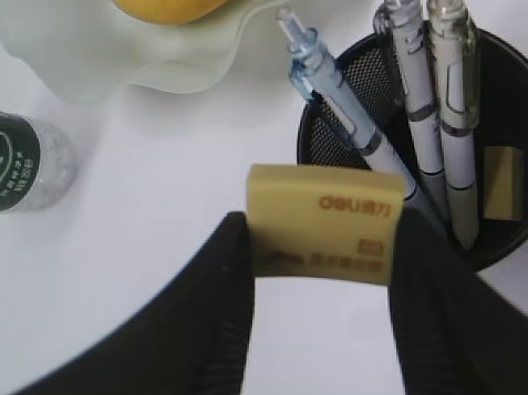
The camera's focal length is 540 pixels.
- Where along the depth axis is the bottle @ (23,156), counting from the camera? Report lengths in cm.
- That's 30.2 cm.
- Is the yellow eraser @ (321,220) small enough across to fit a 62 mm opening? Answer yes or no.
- Yes.
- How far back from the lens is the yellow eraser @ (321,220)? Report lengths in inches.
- The camera is 4.2 in from the yellow eraser @ (321,220).
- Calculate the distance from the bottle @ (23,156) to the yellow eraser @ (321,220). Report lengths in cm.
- Looks like 25.8 cm.
